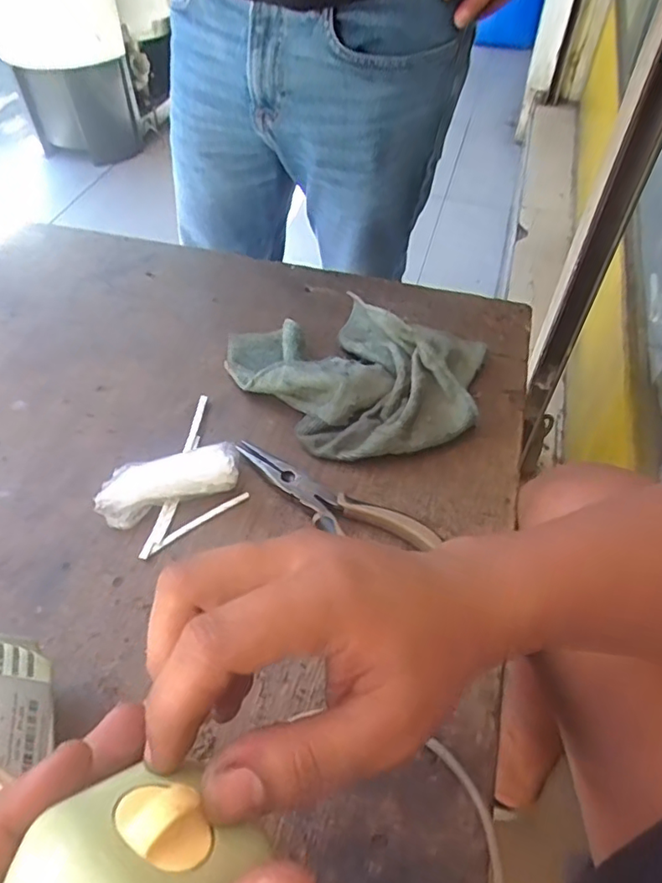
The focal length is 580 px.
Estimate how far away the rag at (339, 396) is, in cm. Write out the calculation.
Opposite edges: (233, 335), (471, 427)
True size ≈ 22.2 cm
Size in the image = √((471 − 233)² + (427 − 335)²) = 255 px
Distance = focal length × true size ÷ size in the image = 580 × 22.2 ÷ 255 = 50.5 cm
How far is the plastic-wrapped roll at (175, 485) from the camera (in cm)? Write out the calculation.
Opposite edges: (94, 510), (237, 456)
True size ≈ 11.5 cm
Size in the image = √((237 − 94)² + (510 − 456)²) = 153 px
Distance = focal length × true size ÷ size in the image = 580 × 11.5 ÷ 153 = 43.6 cm
